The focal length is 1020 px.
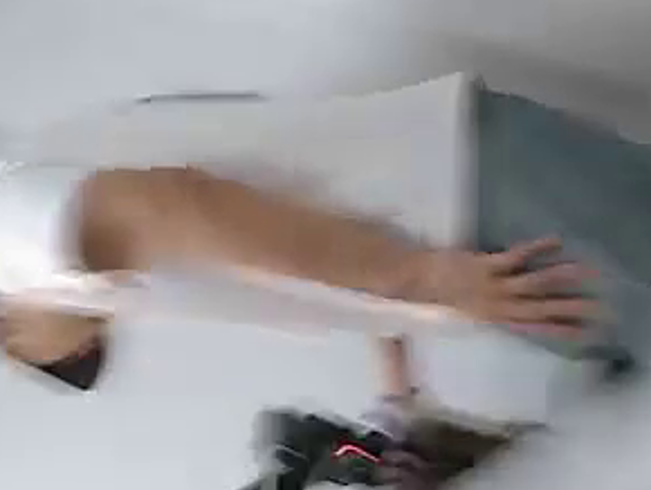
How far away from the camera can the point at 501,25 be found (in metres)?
1.306

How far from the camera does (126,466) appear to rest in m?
1.432

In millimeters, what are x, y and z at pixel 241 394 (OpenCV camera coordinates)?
(-117, 207, 1407)

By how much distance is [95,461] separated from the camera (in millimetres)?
1441

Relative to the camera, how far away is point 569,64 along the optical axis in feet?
4.402

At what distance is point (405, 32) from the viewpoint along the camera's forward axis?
1357 millimetres

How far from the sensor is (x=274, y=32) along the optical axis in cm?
142.6

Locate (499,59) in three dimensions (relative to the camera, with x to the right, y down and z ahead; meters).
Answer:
(0.230, -0.243, 1.364)

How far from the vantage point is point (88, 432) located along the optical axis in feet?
4.741

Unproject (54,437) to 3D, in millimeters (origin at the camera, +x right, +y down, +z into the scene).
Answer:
(-385, 274, 1455)

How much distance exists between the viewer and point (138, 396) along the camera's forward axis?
1.434m

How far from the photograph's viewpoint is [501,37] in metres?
1.324
